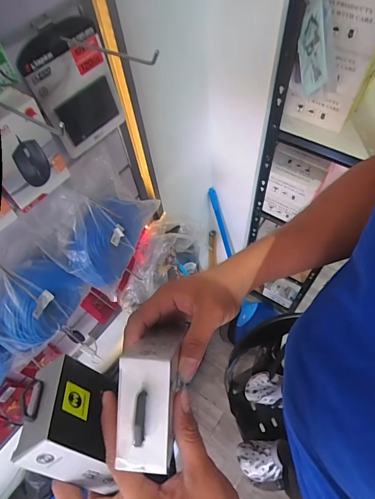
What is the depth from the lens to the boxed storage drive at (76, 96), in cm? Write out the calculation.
Edges: (44, 28), (108, 134)
Actual span across the line of sight: about 18.7 cm
Span in the image = sqrt((108 - 44)^2 + (134 - 28)^2) = 124 px
Focal length: about 320 px
Distance from the camera = focal length * actual span / span in the image = 320 * 18.7 / 124 = 48.3 cm
